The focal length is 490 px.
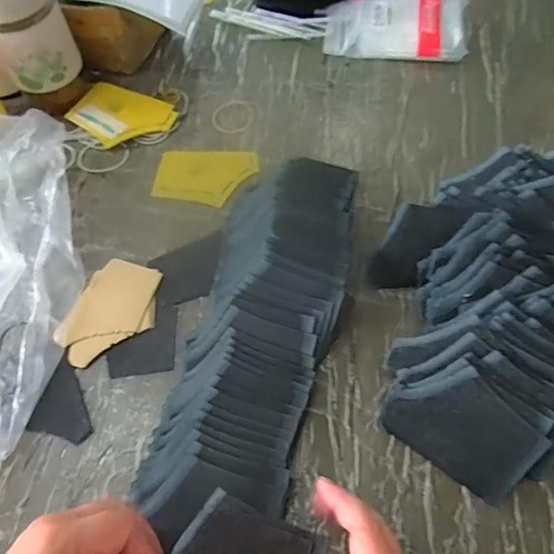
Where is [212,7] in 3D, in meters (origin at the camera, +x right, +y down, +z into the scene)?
(-0.086, -0.361, 0.659)

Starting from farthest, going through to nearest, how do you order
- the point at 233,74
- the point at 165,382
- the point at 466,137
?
the point at 233,74 → the point at 466,137 → the point at 165,382

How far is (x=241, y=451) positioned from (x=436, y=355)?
168mm

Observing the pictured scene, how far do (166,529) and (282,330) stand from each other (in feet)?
0.550

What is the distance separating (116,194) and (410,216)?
0.985 feet

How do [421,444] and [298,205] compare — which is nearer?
[421,444]

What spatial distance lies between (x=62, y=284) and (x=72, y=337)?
0.169 ft

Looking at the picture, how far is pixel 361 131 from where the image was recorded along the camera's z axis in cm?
54.4

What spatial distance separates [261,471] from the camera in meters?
0.360

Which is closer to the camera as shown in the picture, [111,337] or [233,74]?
[111,337]

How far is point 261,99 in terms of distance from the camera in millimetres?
577

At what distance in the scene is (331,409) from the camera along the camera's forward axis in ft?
1.304

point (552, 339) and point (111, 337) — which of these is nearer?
point (552, 339)

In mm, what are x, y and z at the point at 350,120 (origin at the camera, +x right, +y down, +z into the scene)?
(82, -175, 553)

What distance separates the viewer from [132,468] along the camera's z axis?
1.241 ft

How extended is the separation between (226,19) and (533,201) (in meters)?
0.454

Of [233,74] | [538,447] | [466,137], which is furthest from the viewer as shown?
[233,74]

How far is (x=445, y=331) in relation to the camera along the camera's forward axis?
39.0 cm

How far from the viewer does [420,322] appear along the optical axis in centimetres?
42.9

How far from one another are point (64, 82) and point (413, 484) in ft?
1.736

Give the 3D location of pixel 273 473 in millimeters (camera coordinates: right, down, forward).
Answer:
(-3, 143, 360)

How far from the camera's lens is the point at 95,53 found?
0.569 metres

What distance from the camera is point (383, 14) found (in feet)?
1.975
